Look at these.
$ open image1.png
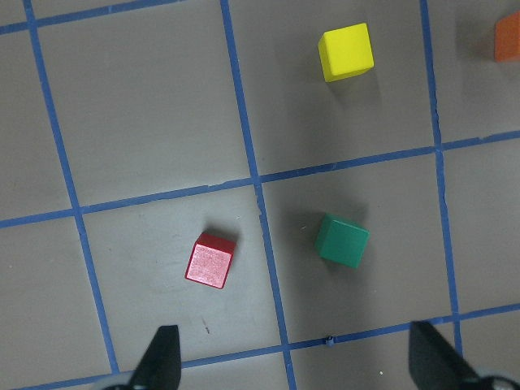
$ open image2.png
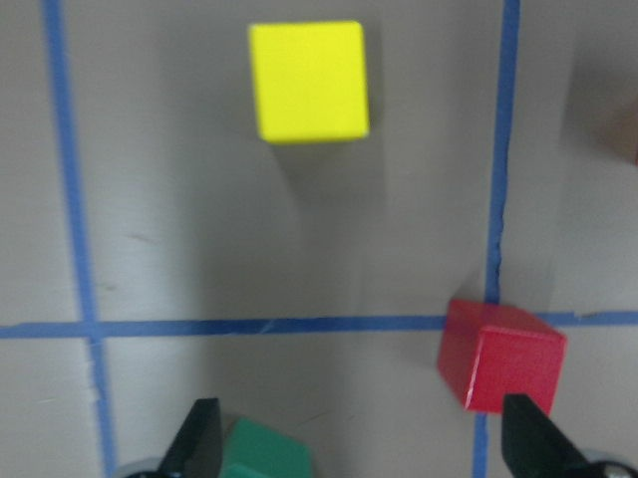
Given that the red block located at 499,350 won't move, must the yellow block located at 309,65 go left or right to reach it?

right

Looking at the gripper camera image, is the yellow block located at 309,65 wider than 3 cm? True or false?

true

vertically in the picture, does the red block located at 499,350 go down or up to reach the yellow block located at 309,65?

up

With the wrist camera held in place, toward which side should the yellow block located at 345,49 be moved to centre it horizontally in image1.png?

left

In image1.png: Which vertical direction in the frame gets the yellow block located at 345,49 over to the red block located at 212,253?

down

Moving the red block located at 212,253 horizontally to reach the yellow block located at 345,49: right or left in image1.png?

right

